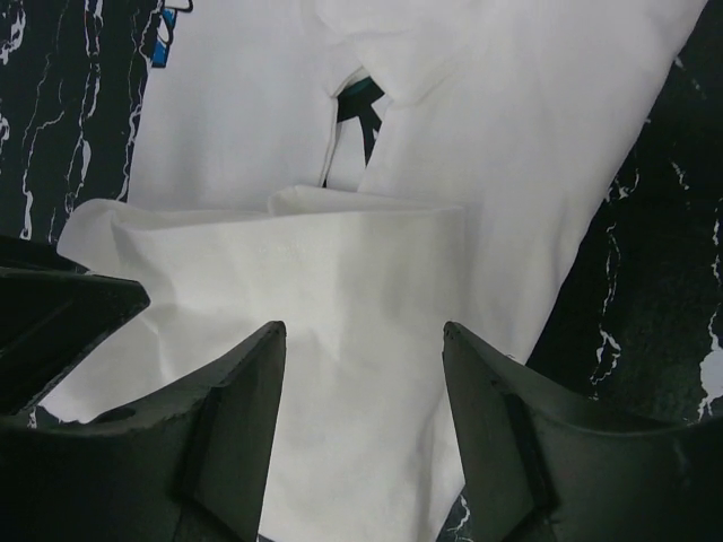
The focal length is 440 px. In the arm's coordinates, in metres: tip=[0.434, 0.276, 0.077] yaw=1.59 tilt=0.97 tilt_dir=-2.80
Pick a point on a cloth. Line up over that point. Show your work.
Cloth: at (357, 271)
Going straight down, the gripper lands at: (401, 324)
Gap right in the picture ≈ -0.019 m
Gap up in the picture ≈ 0.022 m
Picture right, in the arm's axes = (cos(yaw), sin(yaw)) = (cos(1.59), sin(1.59)) = (-0.019, 1.000)
Picture up, in the arm's axes = (-sin(yaw), cos(yaw)) = (-1.000, -0.019)
Move = gap right × picture right + gap up × picture up = -0.019 × (-0.019, 1.000) + 0.022 × (-1.000, -0.019) = (-0.022, -0.019) m
Goal = tip + move = (0.434, 0.276) + (-0.022, -0.019) = (0.412, 0.257) m
Distance to move = √((-0.022)² + (-0.019)²) = 0.029 m
Lined up to begin with (within 0.02 m)? 0.029 ≥ 0.02, so no
